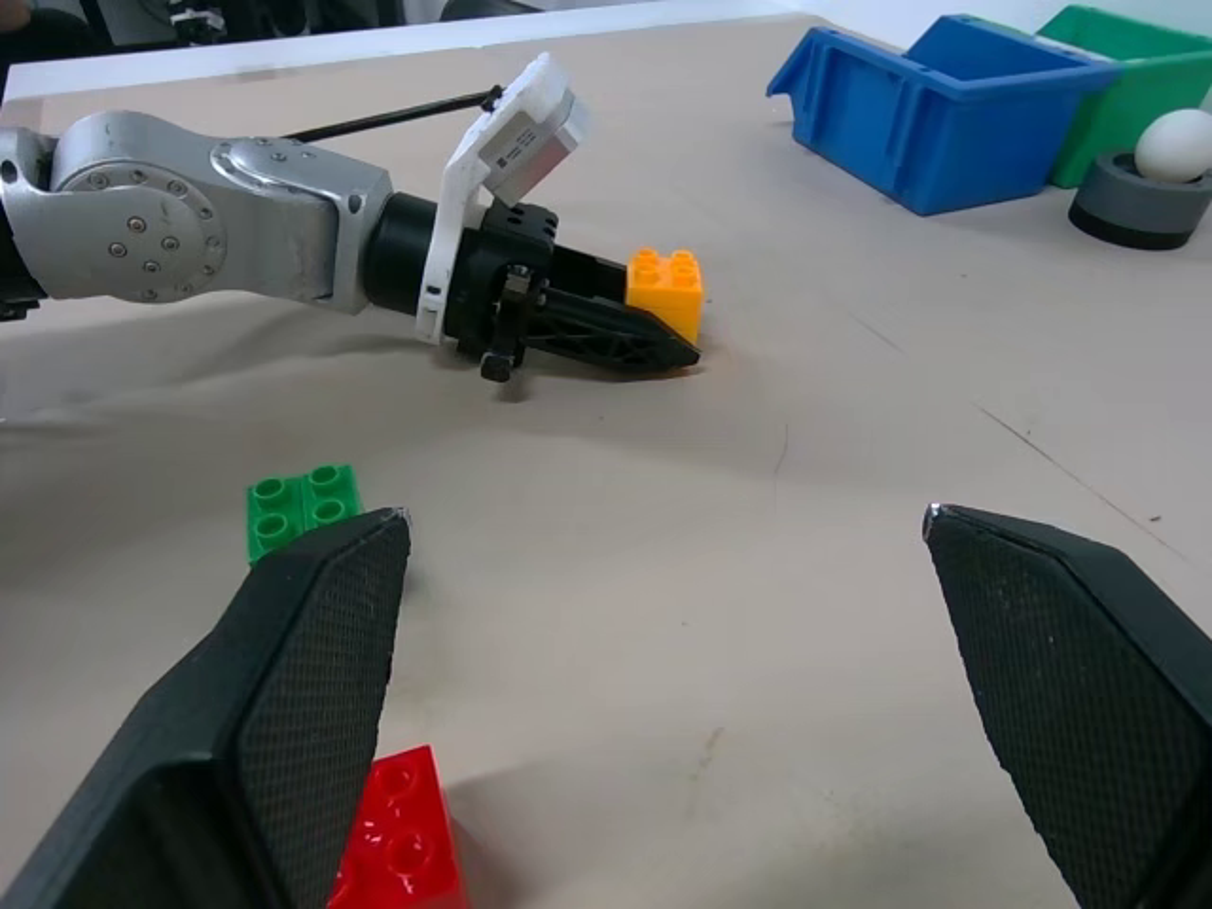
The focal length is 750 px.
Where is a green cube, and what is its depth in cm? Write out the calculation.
Pixel: (288, 506)
Edges: (246, 527), (354, 476)
Apparent size = sqrt((354 - 246)^2 + (527 - 476)^2) = 119 px
Physical size ≈ 3.5 cm
Distance = focal length * physical size / apparent size = 750 * 3.5 / 119 = 22.1 cm
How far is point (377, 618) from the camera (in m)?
0.09
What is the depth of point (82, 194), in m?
0.25
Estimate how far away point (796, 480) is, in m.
0.27
